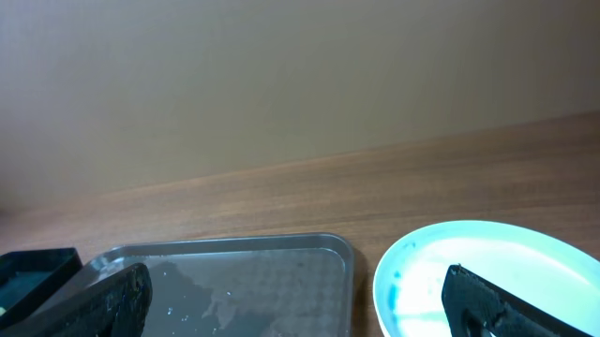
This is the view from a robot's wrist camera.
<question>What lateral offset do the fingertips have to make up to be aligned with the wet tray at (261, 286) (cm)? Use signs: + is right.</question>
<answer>-4.3</answer>
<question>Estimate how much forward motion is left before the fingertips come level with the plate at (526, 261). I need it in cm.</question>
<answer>15.0</answer>
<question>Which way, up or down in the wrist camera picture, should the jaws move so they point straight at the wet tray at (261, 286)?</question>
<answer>down</answer>
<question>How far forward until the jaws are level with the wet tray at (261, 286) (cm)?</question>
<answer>18.7</answer>
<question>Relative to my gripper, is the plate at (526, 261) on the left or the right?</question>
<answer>right</answer>
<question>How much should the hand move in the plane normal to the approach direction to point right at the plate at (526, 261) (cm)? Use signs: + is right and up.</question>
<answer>(21.4, -12.6)</answer>
